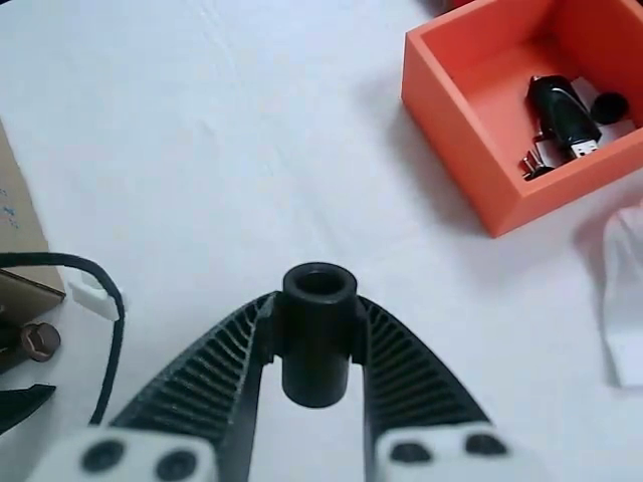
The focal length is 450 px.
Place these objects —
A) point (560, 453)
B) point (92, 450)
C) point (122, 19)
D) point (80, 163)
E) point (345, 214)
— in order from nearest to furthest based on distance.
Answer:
point (92, 450) < point (560, 453) < point (345, 214) < point (80, 163) < point (122, 19)

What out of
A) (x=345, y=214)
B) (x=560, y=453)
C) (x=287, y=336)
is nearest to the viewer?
(x=287, y=336)

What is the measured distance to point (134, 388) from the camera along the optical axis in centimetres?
22.7

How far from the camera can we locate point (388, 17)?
29.2 cm

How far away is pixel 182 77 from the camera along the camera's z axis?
29.4 centimetres

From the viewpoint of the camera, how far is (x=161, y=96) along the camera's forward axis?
0.953ft

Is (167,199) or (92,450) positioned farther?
(167,199)

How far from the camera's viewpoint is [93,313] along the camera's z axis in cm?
24.3

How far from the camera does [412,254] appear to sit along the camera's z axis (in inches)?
9.26

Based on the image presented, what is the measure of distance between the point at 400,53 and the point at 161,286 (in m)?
0.197

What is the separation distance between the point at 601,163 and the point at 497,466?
0.170m

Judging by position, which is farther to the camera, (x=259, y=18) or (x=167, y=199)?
(x=259, y=18)

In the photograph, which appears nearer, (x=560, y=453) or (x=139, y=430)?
(x=139, y=430)

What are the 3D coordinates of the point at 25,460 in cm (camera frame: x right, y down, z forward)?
(-15.0, 10.8, 22.1)

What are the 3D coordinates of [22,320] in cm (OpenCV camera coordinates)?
(-16.4, 4.2, 24.1)

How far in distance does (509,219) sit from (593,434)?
101 mm

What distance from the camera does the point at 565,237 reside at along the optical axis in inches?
9.06

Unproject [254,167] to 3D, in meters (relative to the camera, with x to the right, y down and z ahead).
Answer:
(-0.045, -0.043, 0.264)

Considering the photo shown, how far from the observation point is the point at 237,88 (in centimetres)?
28.6

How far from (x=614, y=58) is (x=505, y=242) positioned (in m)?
0.114

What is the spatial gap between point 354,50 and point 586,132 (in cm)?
14.3

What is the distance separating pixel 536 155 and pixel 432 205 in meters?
0.062

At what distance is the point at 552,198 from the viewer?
212 millimetres
